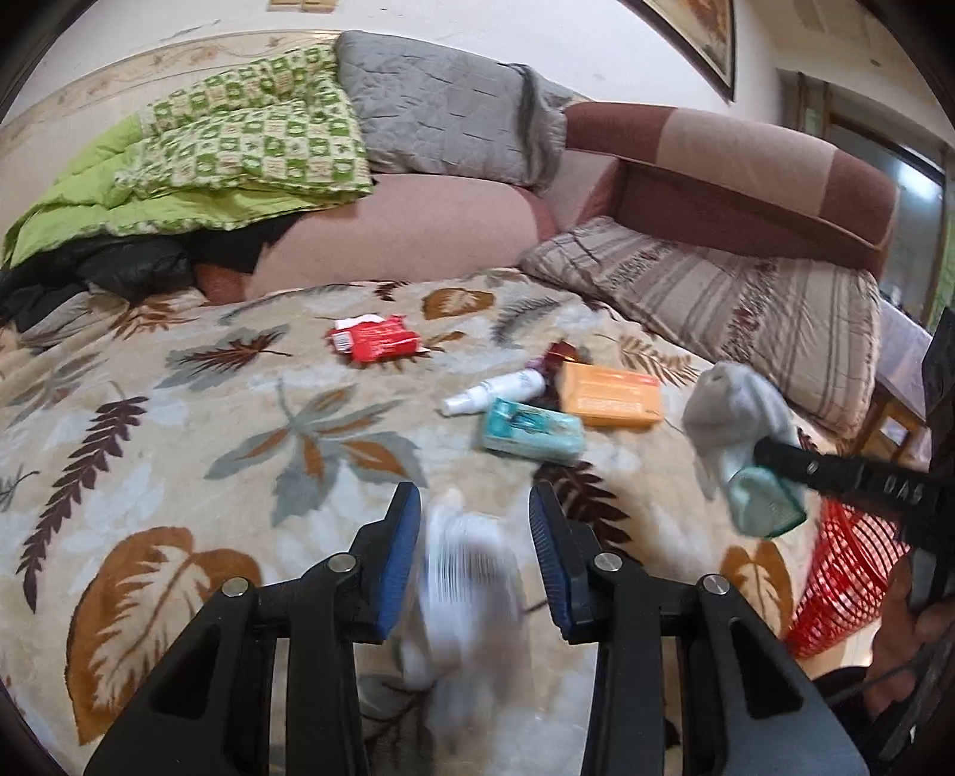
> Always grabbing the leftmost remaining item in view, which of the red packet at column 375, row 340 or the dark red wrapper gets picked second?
the dark red wrapper
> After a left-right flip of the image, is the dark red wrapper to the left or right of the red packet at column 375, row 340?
left
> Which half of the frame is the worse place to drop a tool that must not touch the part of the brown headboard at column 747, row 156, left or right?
right
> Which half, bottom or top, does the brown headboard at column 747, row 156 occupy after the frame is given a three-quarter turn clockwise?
top
